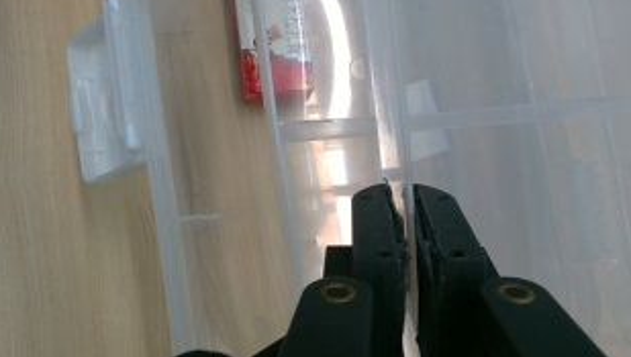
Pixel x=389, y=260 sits 8 cm from the camera.
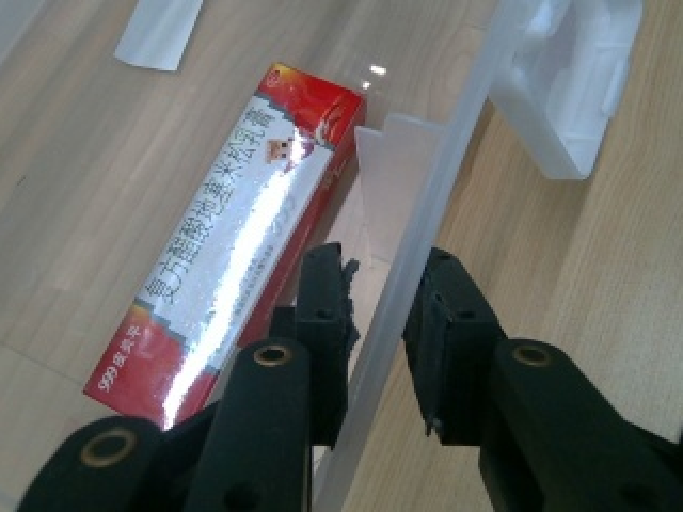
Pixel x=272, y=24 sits 22 cm from the camera.
